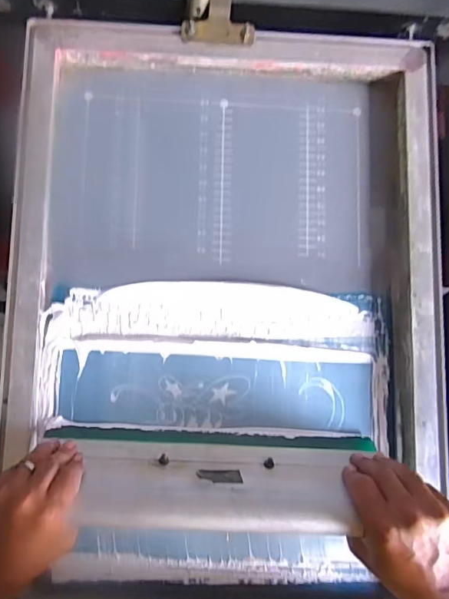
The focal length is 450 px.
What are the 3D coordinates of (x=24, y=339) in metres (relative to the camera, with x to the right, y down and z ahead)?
(-0.208, 0.042, 0.446)

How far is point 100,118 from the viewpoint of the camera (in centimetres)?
55.8

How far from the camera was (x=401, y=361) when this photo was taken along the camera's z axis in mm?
532

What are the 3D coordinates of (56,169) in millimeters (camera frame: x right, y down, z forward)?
(-196, -146, 532)

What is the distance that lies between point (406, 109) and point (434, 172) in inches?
3.19

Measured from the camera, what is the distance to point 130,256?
51.7 cm

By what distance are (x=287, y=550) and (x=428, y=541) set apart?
6.07 inches

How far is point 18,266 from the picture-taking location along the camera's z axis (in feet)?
1.528

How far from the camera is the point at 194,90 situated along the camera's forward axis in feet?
1.907

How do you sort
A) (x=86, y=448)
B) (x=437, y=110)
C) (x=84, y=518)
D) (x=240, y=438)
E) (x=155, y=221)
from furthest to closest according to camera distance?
(x=437, y=110), (x=155, y=221), (x=240, y=438), (x=86, y=448), (x=84, y=518)

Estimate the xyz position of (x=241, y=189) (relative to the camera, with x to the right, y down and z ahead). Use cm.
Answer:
(1.4, -12.1, 56.2)

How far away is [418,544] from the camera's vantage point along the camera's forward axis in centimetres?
35.6

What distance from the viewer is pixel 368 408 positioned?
1.693 feet

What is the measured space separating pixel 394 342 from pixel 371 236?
0.413ft

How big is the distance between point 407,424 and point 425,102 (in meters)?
0.363

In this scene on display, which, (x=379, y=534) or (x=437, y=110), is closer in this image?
(x=379, y=534)

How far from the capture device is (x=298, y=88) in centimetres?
60.4

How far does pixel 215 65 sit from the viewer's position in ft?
1.898

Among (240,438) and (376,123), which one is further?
(376,123)

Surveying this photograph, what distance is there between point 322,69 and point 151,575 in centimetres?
59.5

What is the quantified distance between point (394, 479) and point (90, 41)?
555mm

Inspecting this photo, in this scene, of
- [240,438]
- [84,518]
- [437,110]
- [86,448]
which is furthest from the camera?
[437,110]

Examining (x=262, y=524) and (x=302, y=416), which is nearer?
(x=262, y=524)
